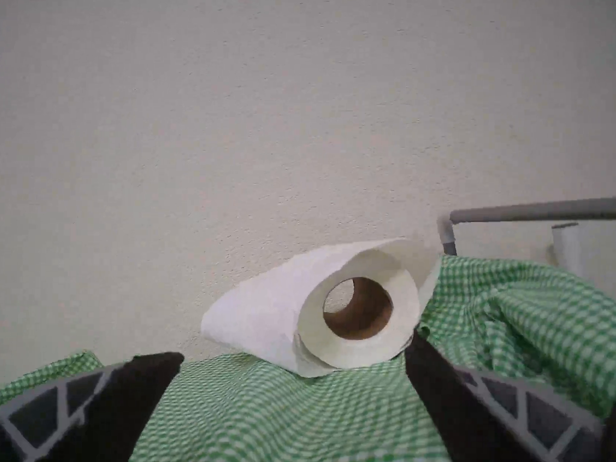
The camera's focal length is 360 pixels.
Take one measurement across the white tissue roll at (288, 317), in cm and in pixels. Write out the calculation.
Actual span ≈ 17.0 cm
Opposite edges: (206, 336), (434, 286)
Span in the image = √((434 - 206)² + (336 - 286)²) = 233 px
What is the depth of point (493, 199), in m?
0.416
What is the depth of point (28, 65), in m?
0.389
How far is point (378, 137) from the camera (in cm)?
40.8
